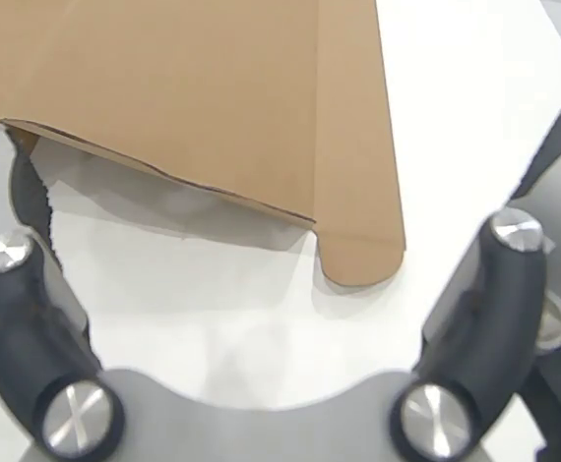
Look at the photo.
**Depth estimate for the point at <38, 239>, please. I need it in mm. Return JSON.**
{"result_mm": 89}

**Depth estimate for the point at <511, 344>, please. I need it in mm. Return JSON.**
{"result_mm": 75}

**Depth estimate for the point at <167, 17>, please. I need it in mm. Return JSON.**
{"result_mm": 339}

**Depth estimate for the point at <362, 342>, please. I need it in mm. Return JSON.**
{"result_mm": 304}

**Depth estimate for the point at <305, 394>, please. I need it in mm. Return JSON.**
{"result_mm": 285}

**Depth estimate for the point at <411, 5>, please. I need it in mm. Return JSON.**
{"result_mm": 490}

